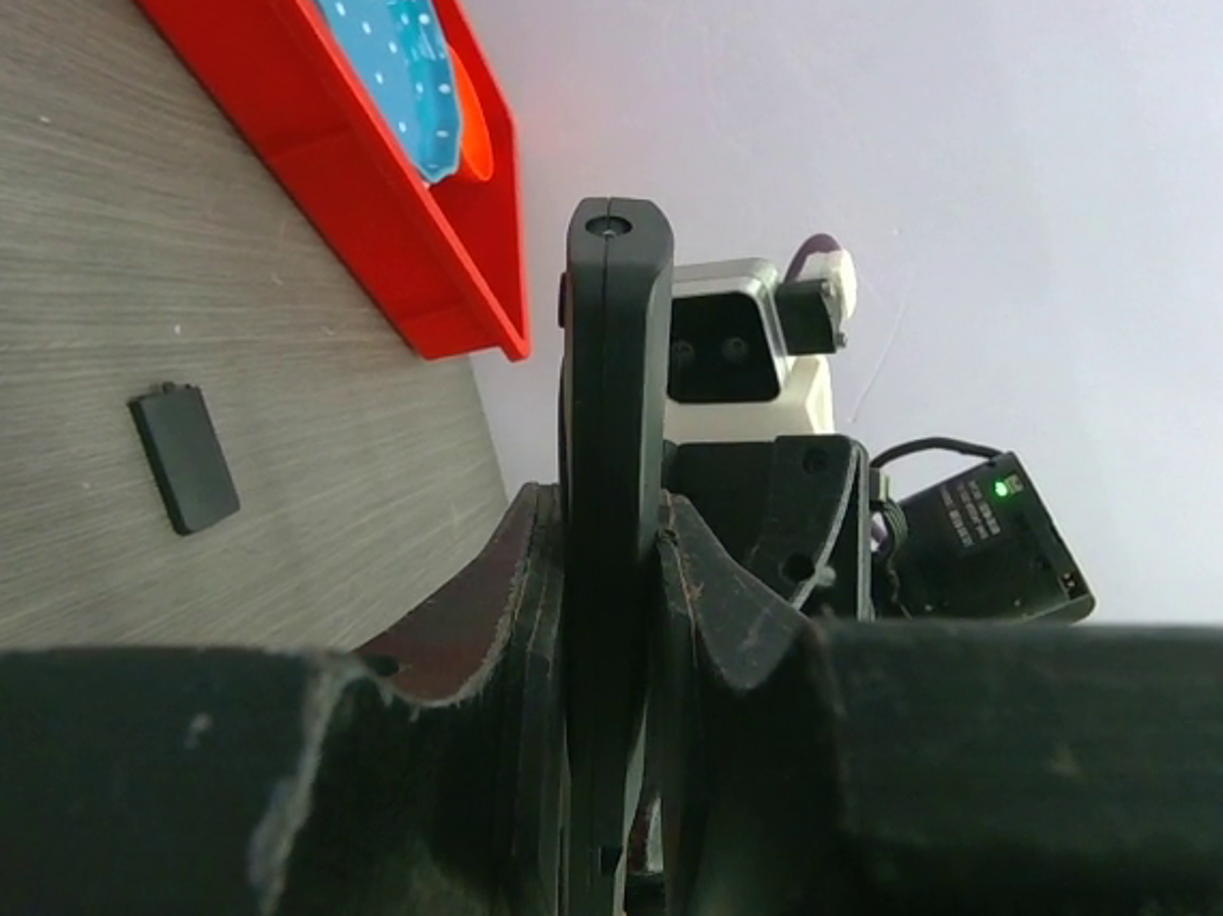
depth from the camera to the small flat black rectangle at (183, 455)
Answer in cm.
33.2 centimetres
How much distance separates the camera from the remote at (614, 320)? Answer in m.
0.095 metres
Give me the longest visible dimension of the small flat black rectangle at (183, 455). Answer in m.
0.061 metres
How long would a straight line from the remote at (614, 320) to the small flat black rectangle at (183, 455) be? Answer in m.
0.296 metres
